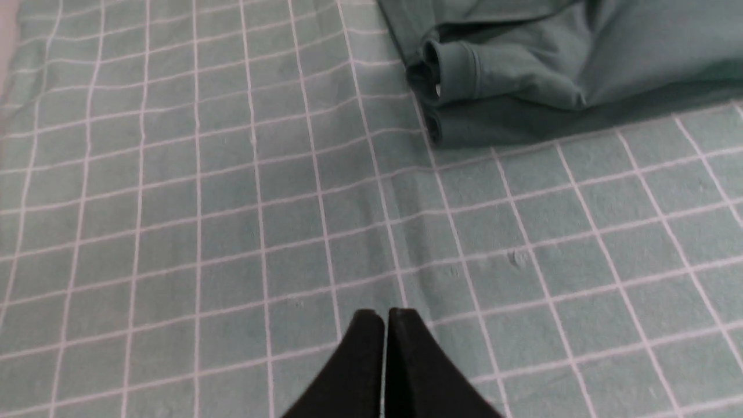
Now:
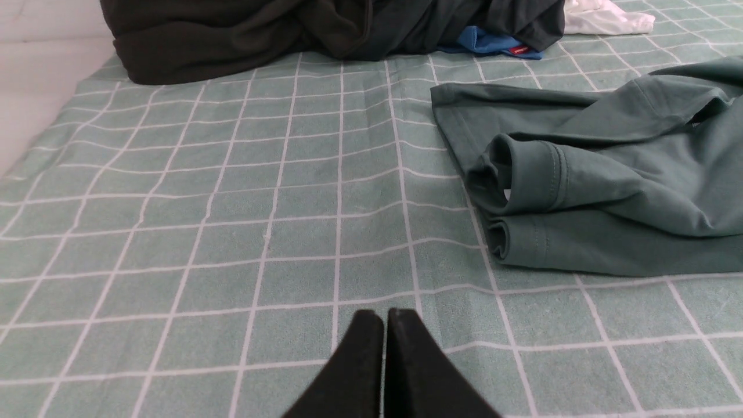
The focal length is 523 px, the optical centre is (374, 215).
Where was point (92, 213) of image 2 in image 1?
[100, 136]
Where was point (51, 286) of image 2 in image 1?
[94, 206]
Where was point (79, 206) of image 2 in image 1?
[86, 130]
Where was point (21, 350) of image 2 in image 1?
[97, 259]
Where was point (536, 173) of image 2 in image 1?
[458, 77]
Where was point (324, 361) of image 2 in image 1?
[319, 237]
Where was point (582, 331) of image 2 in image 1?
[494, 191]
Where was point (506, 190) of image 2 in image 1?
[437, 86]
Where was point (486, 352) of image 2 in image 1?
[429, 218]
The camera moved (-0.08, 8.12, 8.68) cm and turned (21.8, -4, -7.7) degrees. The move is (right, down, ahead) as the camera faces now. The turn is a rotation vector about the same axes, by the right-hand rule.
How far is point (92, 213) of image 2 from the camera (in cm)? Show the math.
Same point in image 1: (100, 136)
Lens distortion: small
Corrected for the turn = (100, 136) rotated by (-21.8, 4, 7.7) degrees = (144, 303)
Parallax in y = 303 − 213 = 90 px
Pixels from centre = 303 − 215 = 88 px
Depth = (focal length × move down − pixels from centre × move ahead) / parallax = (523 × 8.12 − 88 × 8.68) / 90 = (4246.76 − 763.84) / 90 = 3482.92 / 90 = 38.7 cm
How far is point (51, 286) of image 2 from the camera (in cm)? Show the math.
Same point in image 1: (94, 206)
Lens distortion: small
Corrected for the turn = (94, 206) rotated by (-21.8, 4, 7.7) degrees = (116, 372)
Parallax in y = 372 − 286 = 86 px
Pixels from centre = 372 − 215 = 157 px
Depth = (focal length × move down − pixels from centre × move ahead) / parallax = (523 × 8.12 − 157 × 8.68) / 86 = (4246.76 − 1362.76) / 86 = 2884 / 86 = 33.5 cm
